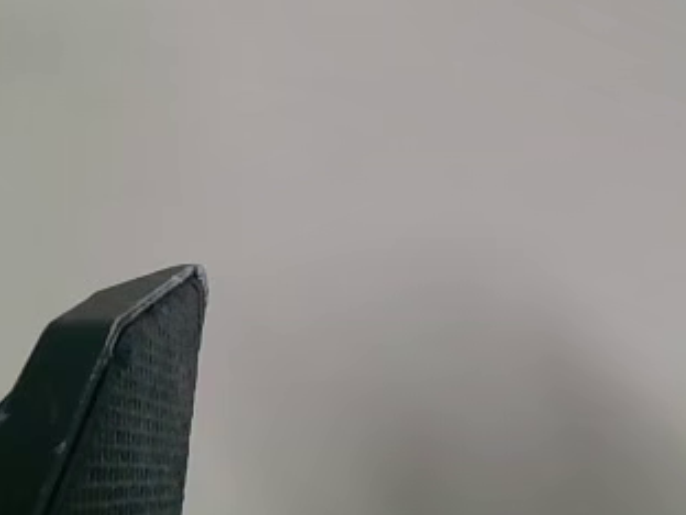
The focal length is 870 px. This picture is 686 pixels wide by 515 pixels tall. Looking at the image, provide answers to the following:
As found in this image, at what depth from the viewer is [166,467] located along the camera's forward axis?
8.5cm

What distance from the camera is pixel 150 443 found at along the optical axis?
80 mm

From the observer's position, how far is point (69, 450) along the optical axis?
0.07 metres

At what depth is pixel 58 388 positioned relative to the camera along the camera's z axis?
7.0 centimetres
